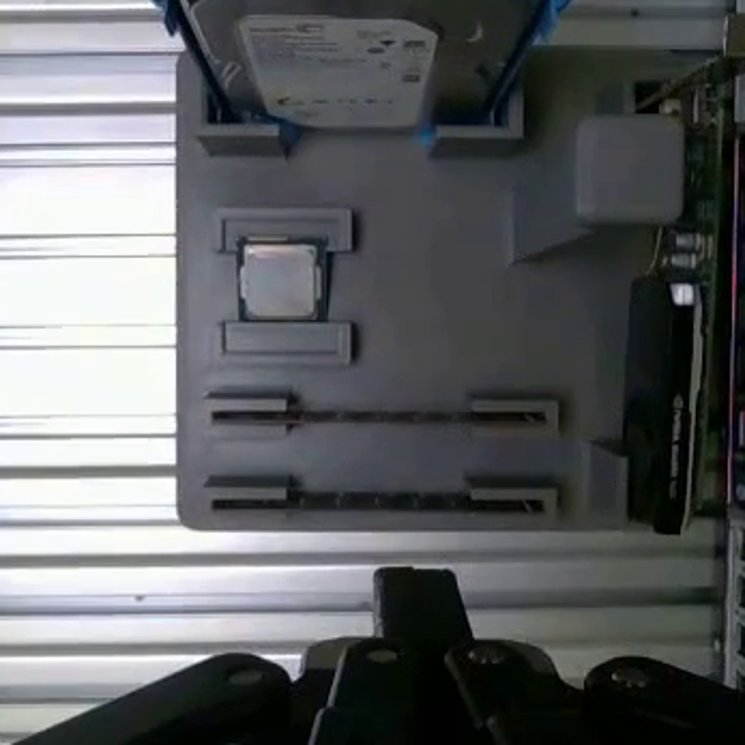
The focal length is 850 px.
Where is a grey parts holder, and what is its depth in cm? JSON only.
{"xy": [447, 391], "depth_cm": 36.3}
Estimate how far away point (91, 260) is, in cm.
36.7
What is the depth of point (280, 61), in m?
0.273
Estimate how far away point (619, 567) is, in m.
0.376
